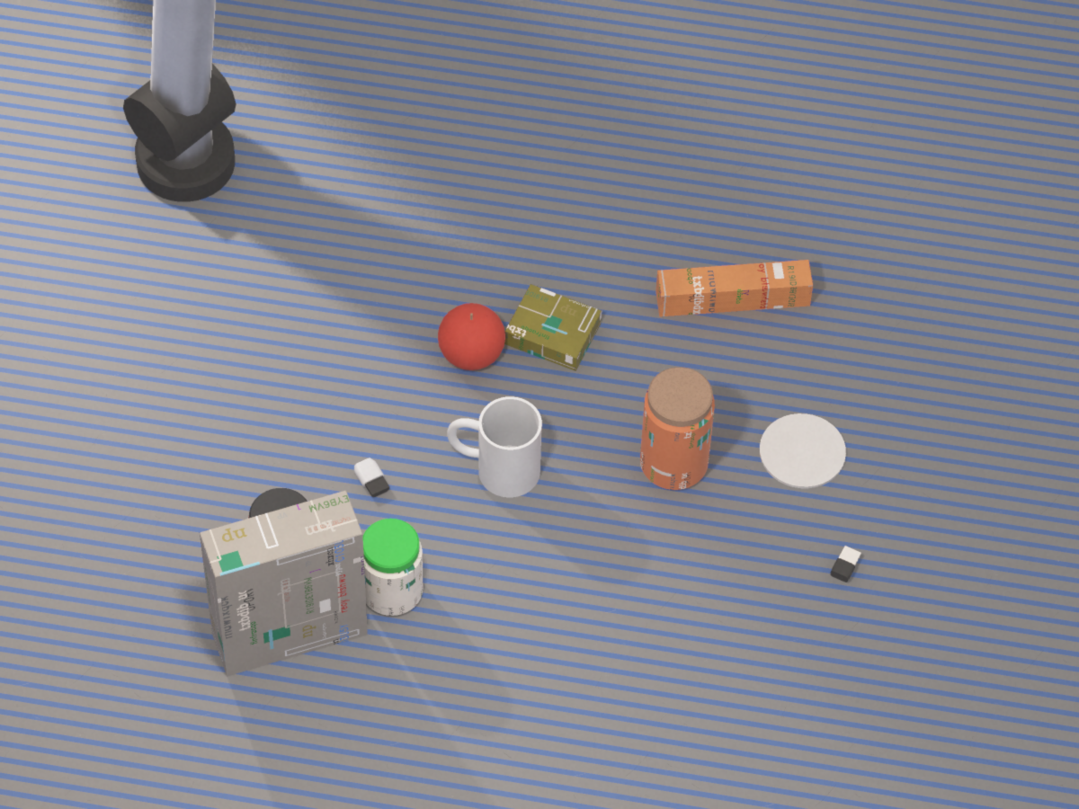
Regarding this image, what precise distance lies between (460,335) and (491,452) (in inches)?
6.71

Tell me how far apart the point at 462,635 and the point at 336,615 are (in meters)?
0.15

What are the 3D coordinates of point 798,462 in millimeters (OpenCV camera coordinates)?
(289, 65, 3915)

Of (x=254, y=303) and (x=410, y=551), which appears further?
(x=254, y=303)

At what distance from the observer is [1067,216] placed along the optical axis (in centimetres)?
411.2

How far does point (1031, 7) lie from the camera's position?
4.28 m

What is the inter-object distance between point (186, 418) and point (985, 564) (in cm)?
90.7

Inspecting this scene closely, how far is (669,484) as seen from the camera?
388.3 cm

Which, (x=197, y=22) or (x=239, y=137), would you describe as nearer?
(x=197, y=22)

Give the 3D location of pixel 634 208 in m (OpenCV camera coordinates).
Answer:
(0.111, -0.231, 4.107)

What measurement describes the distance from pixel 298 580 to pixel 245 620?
0.08 metres

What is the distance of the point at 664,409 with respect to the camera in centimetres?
378.3

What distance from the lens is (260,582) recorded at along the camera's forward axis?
11.878 feet

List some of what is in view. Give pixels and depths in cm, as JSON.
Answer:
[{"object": "box", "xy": [285, 582], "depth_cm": 363.8}, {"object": "coaster", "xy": [802, 450], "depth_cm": 392.3}]

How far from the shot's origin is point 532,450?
150.62 inches

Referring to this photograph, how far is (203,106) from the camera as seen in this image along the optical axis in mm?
4002

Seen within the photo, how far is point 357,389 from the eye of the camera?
396.2cm

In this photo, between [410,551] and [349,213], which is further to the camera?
[349,213]
